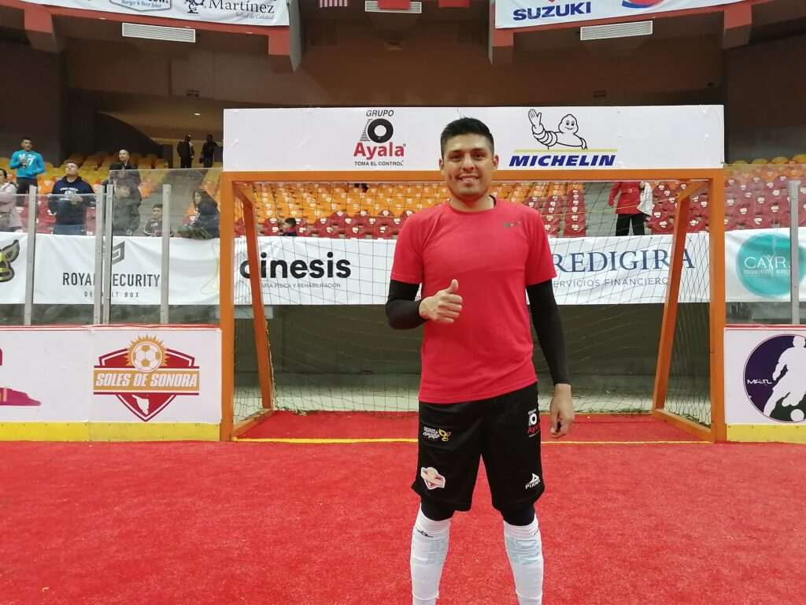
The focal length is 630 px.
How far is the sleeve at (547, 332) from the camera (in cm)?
200.0
